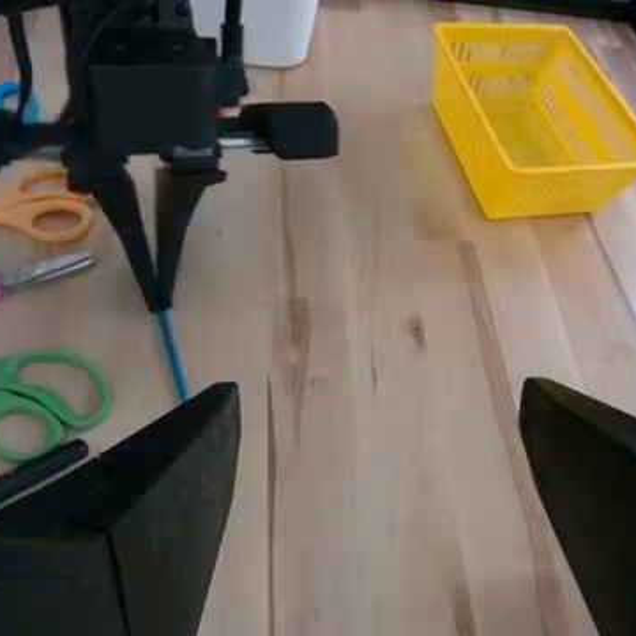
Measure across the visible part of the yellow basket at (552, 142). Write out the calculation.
Physical size ≈ 11.9 cm
Edges: (452, 148), (602, 76)
Apparent size = √((602 - 452)² + (148 - 76)²) = 166 px
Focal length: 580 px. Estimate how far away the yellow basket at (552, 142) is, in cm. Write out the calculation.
Distance from the camera = focal length · physical size / apparent size = 580 · 11.9 / 166 = 41.6 cm
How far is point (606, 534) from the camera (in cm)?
8.3
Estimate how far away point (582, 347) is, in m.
0.34
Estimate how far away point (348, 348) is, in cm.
31.4
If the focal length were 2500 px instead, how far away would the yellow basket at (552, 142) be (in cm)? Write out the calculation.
Distance from the camera = focal length · physical size / apparent size = 2500 · 11.9 / 166 = 179.2 cm
